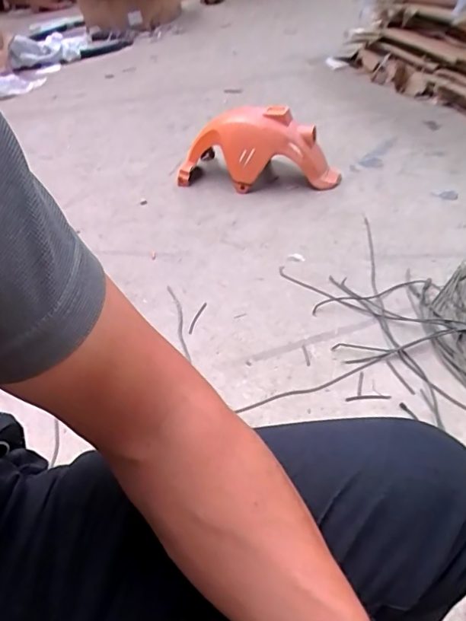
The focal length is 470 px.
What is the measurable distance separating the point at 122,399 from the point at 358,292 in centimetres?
77.3

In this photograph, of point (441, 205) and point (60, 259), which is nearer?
point (60, 259)

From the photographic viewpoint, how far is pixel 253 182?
4.455 ft

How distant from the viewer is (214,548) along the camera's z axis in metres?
0.253

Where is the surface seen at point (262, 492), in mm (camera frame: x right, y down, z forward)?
(16, 100, 260)

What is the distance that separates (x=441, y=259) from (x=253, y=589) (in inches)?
35.86

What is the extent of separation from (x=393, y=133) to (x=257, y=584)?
152.0 centimetres

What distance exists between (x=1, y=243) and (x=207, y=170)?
1.395m

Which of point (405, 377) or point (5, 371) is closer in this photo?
point (5, 371)

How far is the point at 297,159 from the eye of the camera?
4.267ft

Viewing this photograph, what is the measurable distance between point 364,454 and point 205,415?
12.3 centimetres

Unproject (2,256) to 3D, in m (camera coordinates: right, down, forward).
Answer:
(-0.096, -0.023, 0.196)

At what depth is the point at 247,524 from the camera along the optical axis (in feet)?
0.827

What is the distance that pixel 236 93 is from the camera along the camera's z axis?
6.901 feet

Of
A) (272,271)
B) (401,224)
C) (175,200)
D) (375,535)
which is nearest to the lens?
(375,535)

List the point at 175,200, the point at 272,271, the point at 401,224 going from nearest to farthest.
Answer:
1. the point at 272,271
2. the point at 401,224
3. the point at 175,200

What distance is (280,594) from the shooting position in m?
0.245

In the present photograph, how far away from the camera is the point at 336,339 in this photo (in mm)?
879

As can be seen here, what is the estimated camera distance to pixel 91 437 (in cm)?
27.7

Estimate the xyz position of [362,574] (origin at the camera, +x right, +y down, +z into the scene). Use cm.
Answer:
(7.9, 16.1, 28.9)

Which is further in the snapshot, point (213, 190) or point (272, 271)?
point (213, 190)

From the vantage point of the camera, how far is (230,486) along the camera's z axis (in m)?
0.256
